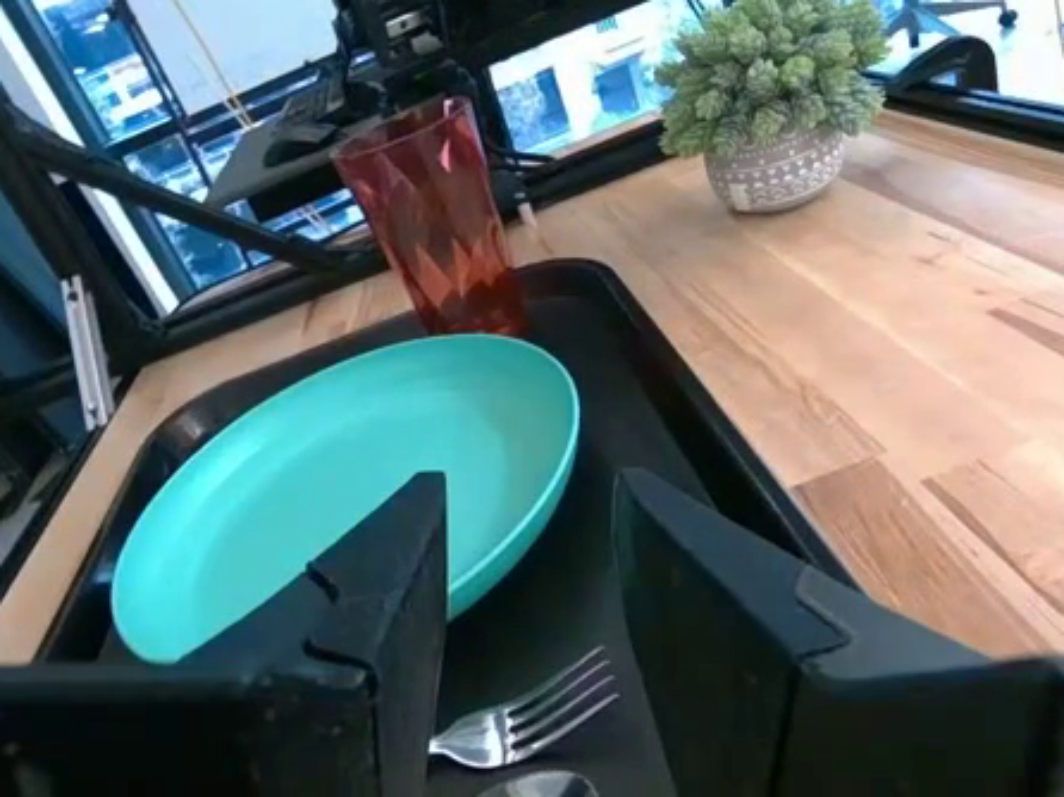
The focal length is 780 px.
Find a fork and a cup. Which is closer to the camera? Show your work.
Fork: pixel (511, 728), depth: about 27.7 cm
Cup: pixel (411, 165), depth: about 45.2 cm
Depths: 27.7 < 45.2
Answer: fork
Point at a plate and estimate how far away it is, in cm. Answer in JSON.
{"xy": [454, 404], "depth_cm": 46.2}
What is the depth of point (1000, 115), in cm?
53.7
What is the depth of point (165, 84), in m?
3.081
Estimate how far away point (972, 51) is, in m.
0.611
